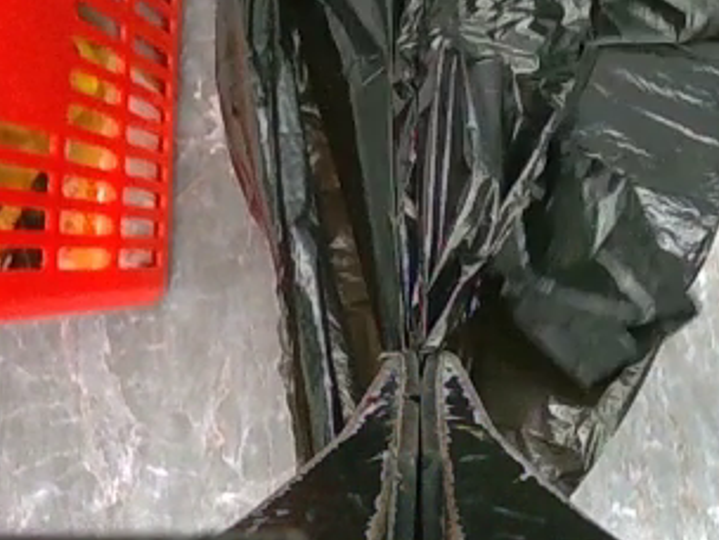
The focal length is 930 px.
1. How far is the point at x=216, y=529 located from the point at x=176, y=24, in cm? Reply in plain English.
In the real scene, the point at x=216, y=529 and the point at x=176, y=24 are separated by 25.6 centimetres, point to point.
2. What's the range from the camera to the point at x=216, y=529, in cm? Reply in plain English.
Relative to the camera, the point at x=216, y=529 sits at a depth of 47.1 centimetres.
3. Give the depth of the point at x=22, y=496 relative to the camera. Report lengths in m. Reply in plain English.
The distance between the lens and the point at x=22, y=496 is 0.508 metres.
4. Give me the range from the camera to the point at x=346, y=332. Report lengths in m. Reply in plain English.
Looking through the camera, the point at x=346, y=332 is about 0.166 metres away.
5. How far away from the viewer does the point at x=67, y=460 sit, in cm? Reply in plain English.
Measured from the camera, the point at x=67, y=460 is 50.1 centimetres away.
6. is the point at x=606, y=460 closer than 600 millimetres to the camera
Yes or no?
Yes
